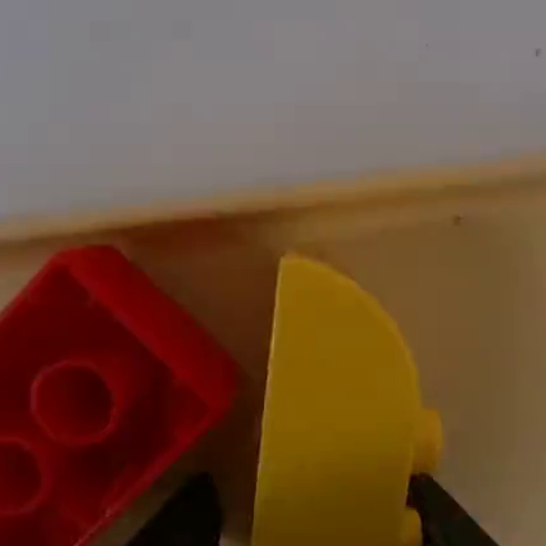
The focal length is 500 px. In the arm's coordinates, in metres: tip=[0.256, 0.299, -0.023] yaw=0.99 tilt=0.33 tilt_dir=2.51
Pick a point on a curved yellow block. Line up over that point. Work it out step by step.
Curved yellow block: pixel (332, 450)
Where the gripper would land: (308, 494)
Offset right in the picture ≈ 0.002 m
Offset up in the picture ≈ 0.018 m
Picture right, in the arm's axes = (cos(yaw), sin(yaw)) = (cos(0.99), sin(0.99)) = (0.549, 0.836)
Picture up, in the arm's axes = (-sin(yaw), cos(yaw)) = (-0.836, 0.549)
Move = offset right × picture right + offset up × picture up = 0.002 × (0.549, 0.836) + 0.018 × (-0.836, 0.549) = (-0.014, 0.012) m
Goal = tip + move = (0.256, 0.299) + (-0.014, 0.012) = (0.242, 0.311) m
Length of the move = √((-0.014)² + 0.012²) = 0.018 m
Lined up before the move (within 0.02 m)? 0.018 < 0.02, so yes
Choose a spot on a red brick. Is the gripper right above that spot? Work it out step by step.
Red brick: pixel (66, 423)
Where the gripper would land: (308, 494)
Offset right in the picture ≈ -0.037 m
Offset up in the picture ≈ 0.020 m
Picture right, in the arm's axes = (cos(yaw), sin(yaw)) = (cos(0.99), sin(0.99)) = (0.549, 0.836)
Picture up, in the arm's axes = (-sin(yaw), cos(yaw)) = (-0.836, 0.549)
Move = offset right × picture right + offset up × picture up = -0.037 × (0.549, 0.836) + 0.020 × (-0.836, 0.549) = (-0.037, -0.020) m
Goal = tip + move = (0.256, 0.299) + (-0.037, -0.020) = (0.219, 0.279) m
Length of the move = √((-0.037)² + (-0.020)²) = 0.042 m
Lined up (within 0.02 m)? 0.042 ≥ 0.02, so no
